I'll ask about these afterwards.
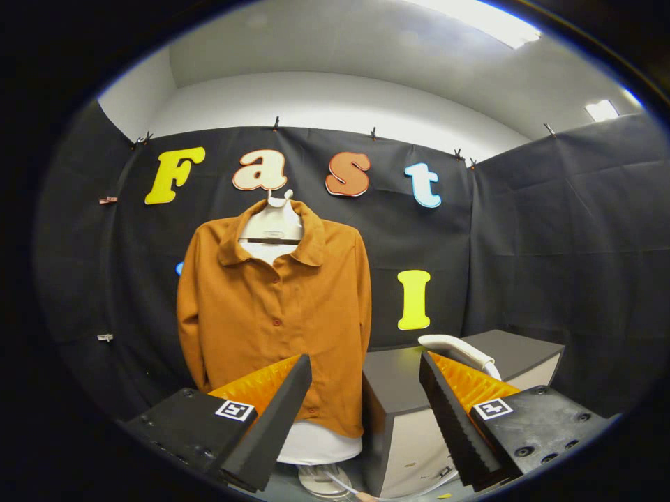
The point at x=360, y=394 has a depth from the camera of 39.3cm.
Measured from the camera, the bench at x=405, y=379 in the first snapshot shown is 38.5cm away.
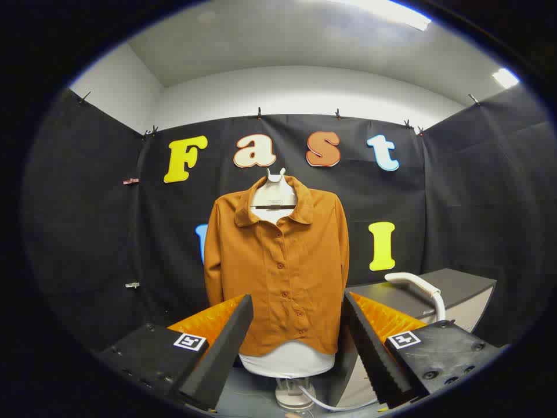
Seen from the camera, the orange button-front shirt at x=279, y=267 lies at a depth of 48.6cm.
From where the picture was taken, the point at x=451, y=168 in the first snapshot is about 109.7cm away.
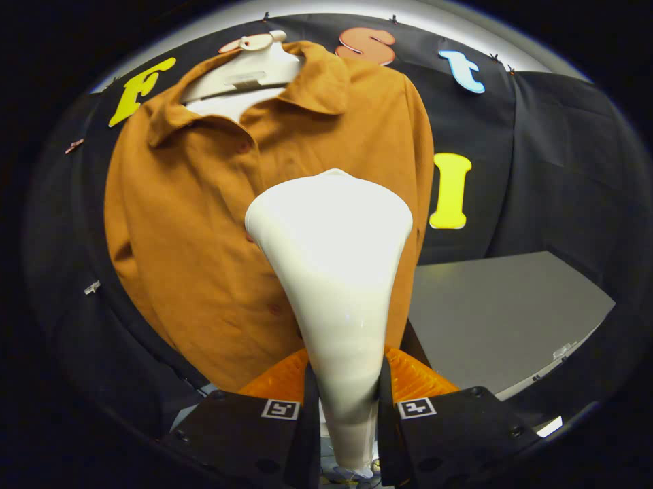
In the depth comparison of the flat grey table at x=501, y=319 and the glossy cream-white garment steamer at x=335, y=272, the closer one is the glossy cream-white garment steamer.
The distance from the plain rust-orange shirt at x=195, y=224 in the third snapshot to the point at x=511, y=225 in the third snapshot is 105.1cm.
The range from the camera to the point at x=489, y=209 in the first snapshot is 100.7cm.
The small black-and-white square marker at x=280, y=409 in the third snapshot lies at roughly 5.8cm from the camera.
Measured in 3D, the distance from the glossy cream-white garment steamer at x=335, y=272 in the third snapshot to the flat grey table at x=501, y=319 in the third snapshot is 30.0cm.
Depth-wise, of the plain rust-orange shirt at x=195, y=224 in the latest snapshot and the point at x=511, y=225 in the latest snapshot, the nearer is the plain rust-orange shirt at x=195, y=224 in the latest snapshot.
